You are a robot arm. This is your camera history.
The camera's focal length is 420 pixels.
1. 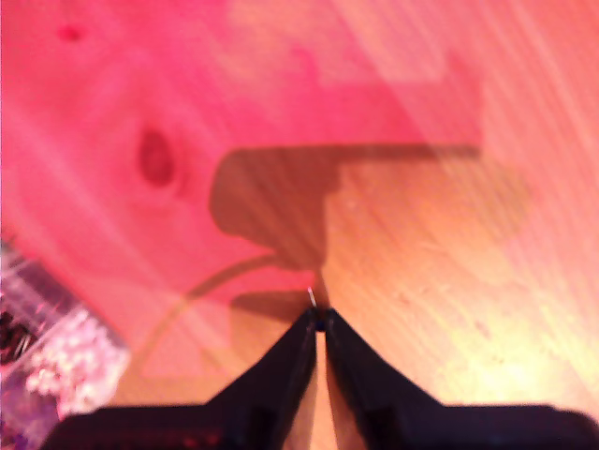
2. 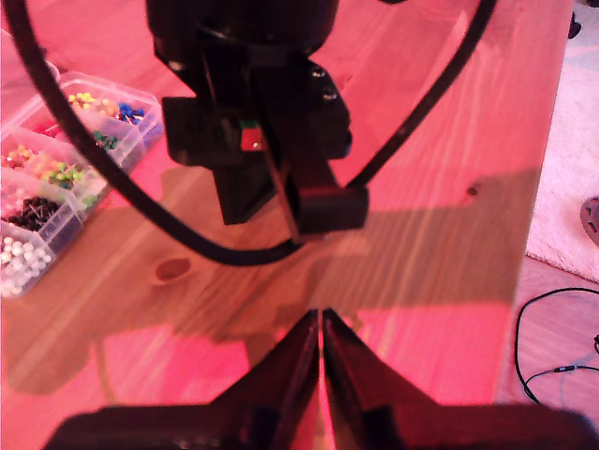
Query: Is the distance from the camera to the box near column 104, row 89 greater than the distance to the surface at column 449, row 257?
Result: Yes
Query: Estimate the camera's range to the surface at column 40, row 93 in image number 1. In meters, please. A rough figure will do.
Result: 0.12
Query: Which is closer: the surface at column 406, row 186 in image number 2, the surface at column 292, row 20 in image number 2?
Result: surface at column 292, row 20 in image number 2
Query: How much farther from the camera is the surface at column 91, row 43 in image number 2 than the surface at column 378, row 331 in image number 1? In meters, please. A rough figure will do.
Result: 0.16
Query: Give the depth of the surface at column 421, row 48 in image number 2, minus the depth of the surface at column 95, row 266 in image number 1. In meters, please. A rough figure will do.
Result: 0.19
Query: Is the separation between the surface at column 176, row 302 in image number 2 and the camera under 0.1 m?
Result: No
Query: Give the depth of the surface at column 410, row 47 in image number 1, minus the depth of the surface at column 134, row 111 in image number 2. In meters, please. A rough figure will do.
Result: -0.14
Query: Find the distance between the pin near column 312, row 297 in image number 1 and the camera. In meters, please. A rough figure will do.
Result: 0.13
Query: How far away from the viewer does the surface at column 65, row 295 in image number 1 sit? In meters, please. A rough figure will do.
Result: 0.13
